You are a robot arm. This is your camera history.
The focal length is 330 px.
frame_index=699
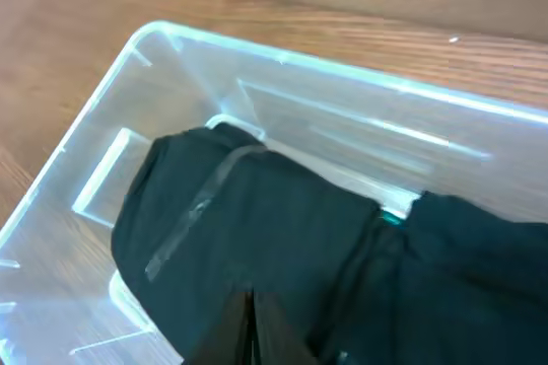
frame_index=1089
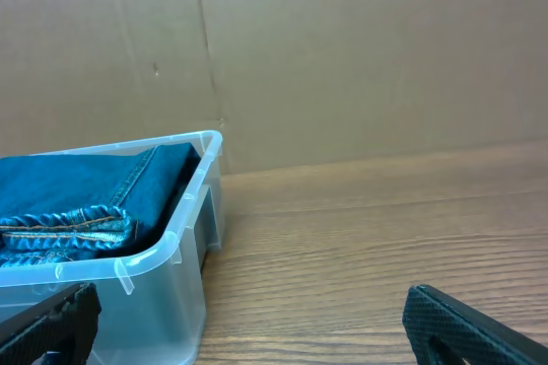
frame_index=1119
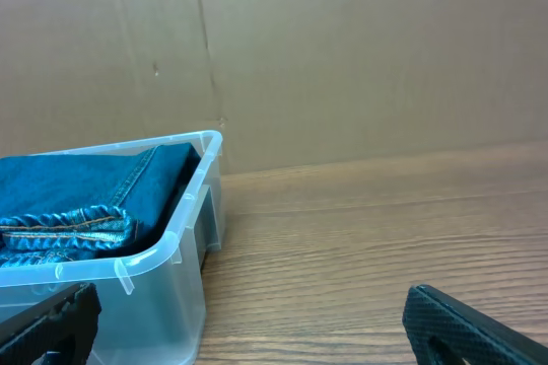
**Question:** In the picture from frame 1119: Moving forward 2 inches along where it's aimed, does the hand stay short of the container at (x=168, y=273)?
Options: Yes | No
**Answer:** Yes

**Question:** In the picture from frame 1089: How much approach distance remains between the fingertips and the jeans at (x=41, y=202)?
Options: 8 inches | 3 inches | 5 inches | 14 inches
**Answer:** 8 inches

